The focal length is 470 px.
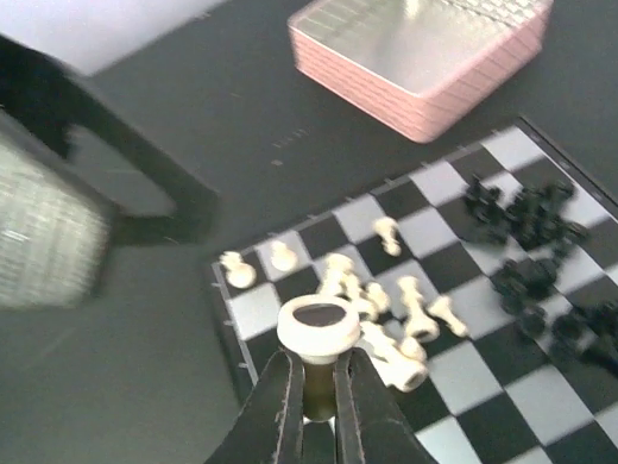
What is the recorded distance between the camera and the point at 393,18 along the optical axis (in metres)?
0.487

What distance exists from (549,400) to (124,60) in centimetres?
54.1

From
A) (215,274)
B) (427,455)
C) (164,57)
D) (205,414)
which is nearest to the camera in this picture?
(427,455)

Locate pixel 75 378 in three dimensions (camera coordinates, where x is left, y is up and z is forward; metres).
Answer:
(0.163, -0.103, 0.325)

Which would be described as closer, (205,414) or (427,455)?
(427,455)

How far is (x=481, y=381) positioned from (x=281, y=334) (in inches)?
8.48

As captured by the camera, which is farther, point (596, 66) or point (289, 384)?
point (596, 66)

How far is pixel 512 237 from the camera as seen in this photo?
308mm

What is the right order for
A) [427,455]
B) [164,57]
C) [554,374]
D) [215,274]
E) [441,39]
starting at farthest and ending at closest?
[164,57]
[441,39]
[215,274]
[554,374]
[427,455]

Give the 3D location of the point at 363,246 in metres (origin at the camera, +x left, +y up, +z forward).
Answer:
(-0.037, -0.010, 0.326)

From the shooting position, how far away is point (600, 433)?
9.53 inches

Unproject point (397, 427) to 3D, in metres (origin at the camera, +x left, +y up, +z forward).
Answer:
(-0.012, -0.026, 0.062)

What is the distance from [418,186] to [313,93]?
163 mm

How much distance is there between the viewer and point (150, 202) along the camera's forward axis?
15.75 inches

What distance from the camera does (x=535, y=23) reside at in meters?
0.390

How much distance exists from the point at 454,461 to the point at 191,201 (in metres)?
0.200

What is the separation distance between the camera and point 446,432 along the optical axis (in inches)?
10.02

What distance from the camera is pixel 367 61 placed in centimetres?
45.6

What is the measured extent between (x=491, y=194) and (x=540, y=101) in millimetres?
137

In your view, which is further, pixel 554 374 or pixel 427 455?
pixel 554 374

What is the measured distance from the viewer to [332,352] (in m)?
0.083

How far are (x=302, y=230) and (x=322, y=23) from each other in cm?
24.1

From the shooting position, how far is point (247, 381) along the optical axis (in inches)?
11.34
